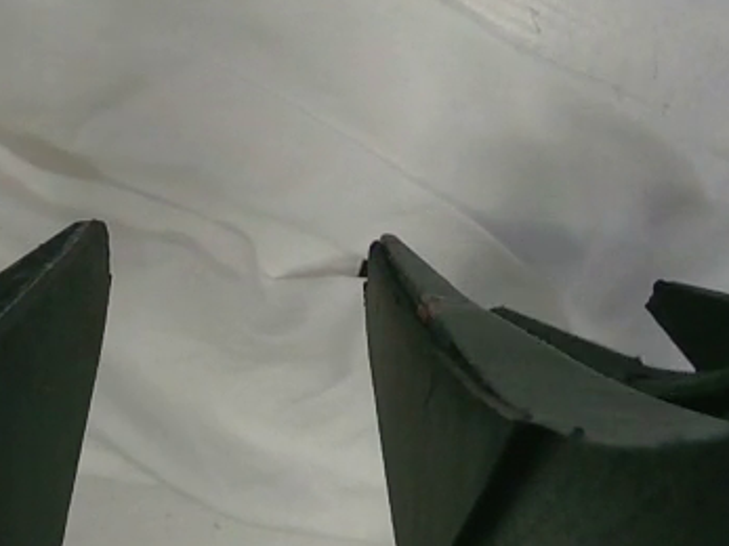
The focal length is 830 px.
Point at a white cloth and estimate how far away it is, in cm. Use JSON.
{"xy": [78, 32], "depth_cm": 25.6}
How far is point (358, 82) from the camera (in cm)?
29.6
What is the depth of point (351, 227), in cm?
31.3
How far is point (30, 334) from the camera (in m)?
0.10
